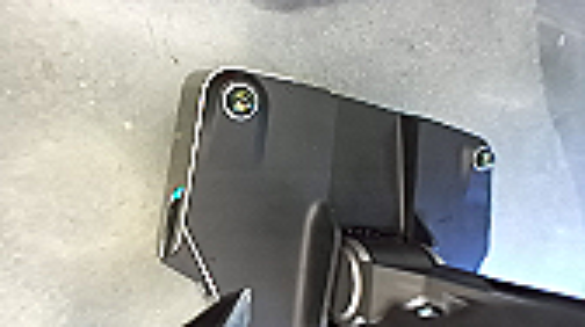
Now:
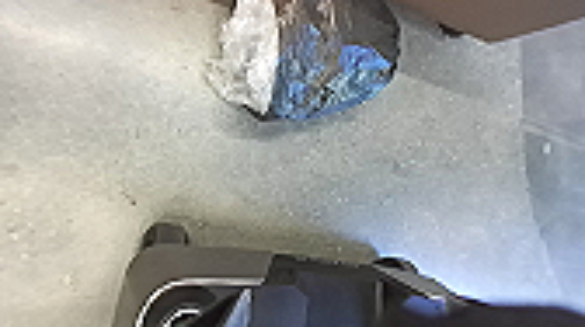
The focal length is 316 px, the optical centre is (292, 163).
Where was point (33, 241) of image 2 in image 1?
[97, 90]
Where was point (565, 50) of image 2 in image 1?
out of view
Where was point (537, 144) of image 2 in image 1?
[552, 36]
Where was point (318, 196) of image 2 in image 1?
[339, 70]
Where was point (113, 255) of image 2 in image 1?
[163, 109]
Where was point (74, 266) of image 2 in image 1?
[132, 115]
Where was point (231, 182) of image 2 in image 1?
[260, 49]
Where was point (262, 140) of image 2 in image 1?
[285, 12]
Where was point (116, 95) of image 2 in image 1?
out of view
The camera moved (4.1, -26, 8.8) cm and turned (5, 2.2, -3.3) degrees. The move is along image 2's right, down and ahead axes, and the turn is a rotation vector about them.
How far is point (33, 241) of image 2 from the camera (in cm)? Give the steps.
Match in image 1: (97, 90)
Lens distortion: small
With the camera's turn undone = (97, 90) rotated by (-5, -2.2, 3.3) degrees = (87, 106)
Disparity in y = 106 - 241 = -135 px
Pixels from centre = 106 - 163 = -57 px
Depth = (focal length * move down - pixels from centre * move ahead) / disparity = (316 * (-26) - (-57) * 8.8) / (-135) = (-8216 - (-501.6)) / (-135) = -7714.4 / (-135) = 57.1 cm
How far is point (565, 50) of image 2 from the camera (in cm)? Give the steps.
Match in image 1: out of view, so can't triangulate
Depth by eye: about 133.0 cm
